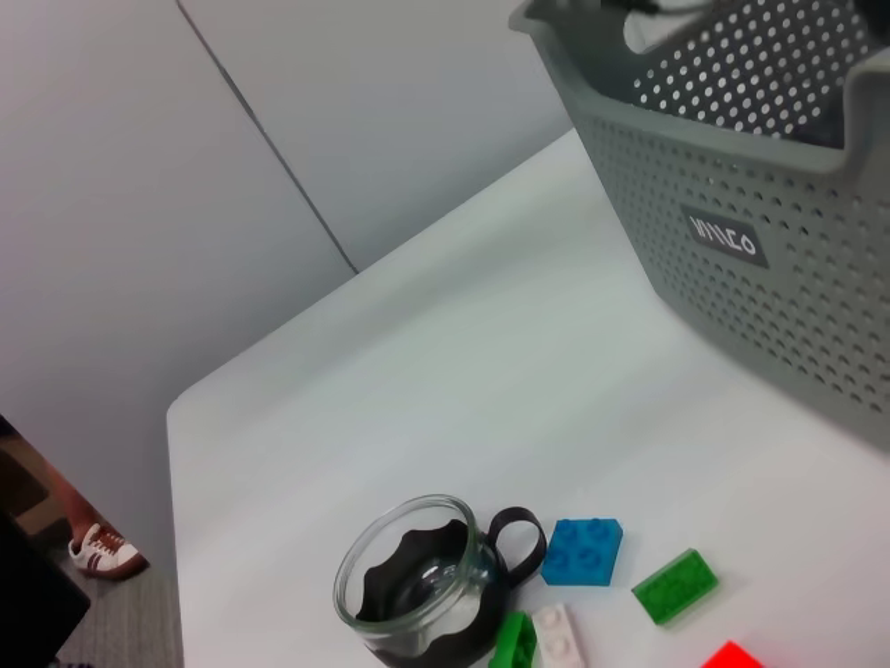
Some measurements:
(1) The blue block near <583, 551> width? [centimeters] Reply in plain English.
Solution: From the image, the width of the blue block near <583, 551> is estimated at 3cm.
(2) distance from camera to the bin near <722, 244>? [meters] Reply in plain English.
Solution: From the lens, the bin near <722, 244> is about 0.36m away.
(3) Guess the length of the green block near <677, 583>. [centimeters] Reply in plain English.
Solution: End to end, the green block near <677, 583> spans about 3cm.
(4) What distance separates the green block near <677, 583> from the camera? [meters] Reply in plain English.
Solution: The distance between the lens and the green block near <677, 583> is 0.35m.
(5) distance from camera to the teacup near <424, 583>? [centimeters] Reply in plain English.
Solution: The distance between the lens and the teacup near <424, 583> is 41cm.
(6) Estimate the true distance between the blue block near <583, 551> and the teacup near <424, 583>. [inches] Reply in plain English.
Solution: A string stretched from the blue block near <583, 551> to the teacup near <424, 583> would measure 3in.
